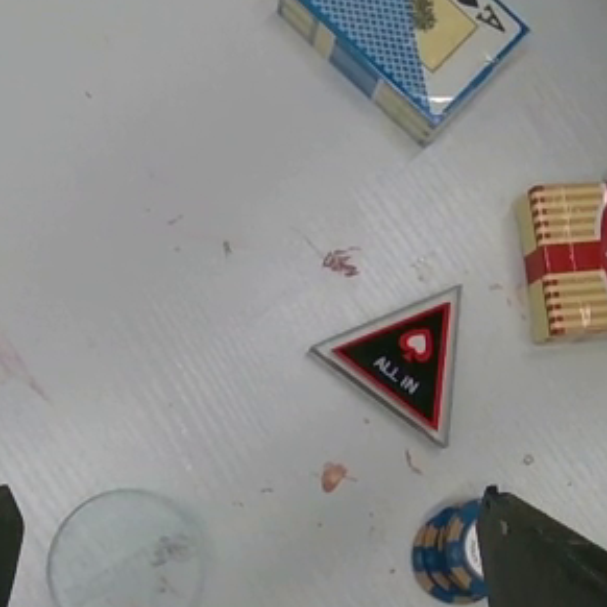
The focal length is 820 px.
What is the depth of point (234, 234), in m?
0.350
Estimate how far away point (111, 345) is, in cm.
34.0
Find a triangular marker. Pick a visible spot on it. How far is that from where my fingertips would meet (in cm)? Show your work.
Where the fingertips would meet: pixel (245, 513), depth ≈ 14.9 cm
Triangular marker: pixel (397, 357), depth ≈ 34.5 cm
Ahead = object depth - fingertip depth = 34.5 - 14.9 = 19.6 cm
Right of the fingertips ≈ 5.5 cm
Down from the fingertips ≈ -4.1 cm
Total distance = sqrt(ahead^2 + right^2 + down^2) = sqrt(19.6^2 + 5.5^2 + (-4.1)^2) = 20.8 cm
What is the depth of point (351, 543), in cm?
34.1
